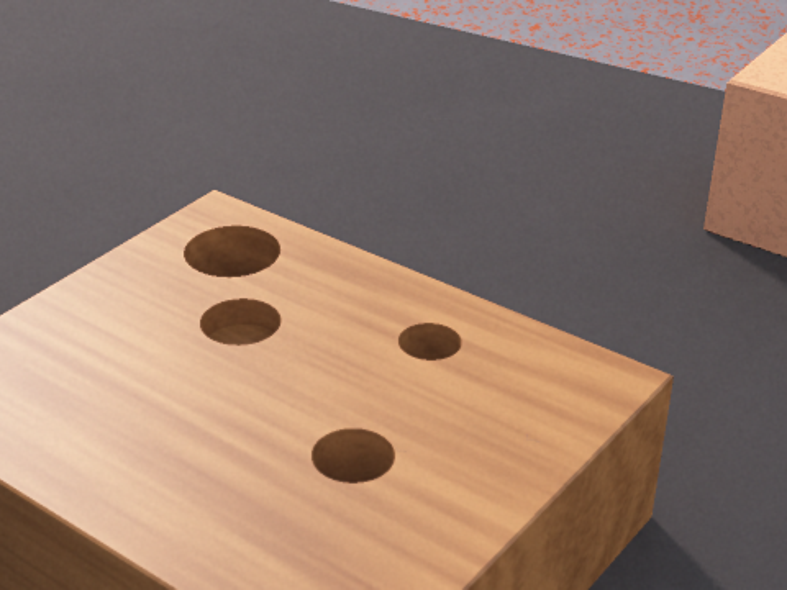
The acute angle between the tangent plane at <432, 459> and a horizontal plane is 0°.
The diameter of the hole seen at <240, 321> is 1.6 cm.
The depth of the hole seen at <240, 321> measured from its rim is 0.6 cm.
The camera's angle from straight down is 56°.
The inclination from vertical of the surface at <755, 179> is 0°.
